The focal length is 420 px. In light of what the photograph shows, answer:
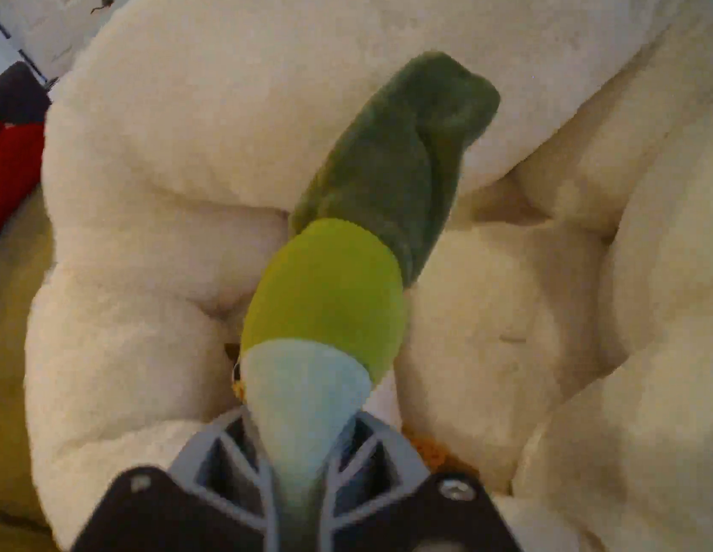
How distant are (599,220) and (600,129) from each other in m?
0.07

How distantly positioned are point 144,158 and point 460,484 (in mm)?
231

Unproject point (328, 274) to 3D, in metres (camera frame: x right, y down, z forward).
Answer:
(-0.006, -0.001, 0.102)

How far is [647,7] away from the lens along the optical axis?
0.19 m

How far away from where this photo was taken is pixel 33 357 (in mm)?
228

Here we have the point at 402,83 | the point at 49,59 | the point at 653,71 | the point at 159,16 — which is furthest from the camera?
the point at 49,59

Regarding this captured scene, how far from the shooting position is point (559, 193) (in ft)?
0.97

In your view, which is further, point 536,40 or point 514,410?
point 514,410

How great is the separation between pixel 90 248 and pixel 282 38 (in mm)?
181

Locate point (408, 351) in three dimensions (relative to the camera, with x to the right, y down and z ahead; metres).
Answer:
(0.035, 0.049, 0.272)

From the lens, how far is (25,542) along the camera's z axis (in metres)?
0.39

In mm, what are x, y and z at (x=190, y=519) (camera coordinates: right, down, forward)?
(-28, 43, 65)

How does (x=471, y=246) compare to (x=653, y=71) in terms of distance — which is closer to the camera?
(x=653, y=71)

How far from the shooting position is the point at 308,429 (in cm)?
9.2

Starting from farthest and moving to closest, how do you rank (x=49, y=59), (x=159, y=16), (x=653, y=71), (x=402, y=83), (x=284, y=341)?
(x=49, y=59)
(x=653, y=71)
(x=159, y=16)
(x=402, y=83)
(x=284, y=341)

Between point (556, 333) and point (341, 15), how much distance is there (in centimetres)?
23.0

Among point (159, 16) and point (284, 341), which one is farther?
point (159, 16)

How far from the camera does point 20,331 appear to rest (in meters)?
0.45

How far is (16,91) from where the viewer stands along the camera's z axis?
41.44 inches

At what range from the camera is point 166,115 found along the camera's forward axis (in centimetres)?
20.7

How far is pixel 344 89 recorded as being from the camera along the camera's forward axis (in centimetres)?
20.1

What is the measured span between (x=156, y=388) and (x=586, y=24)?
0.31 meters

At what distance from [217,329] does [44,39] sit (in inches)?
102.60
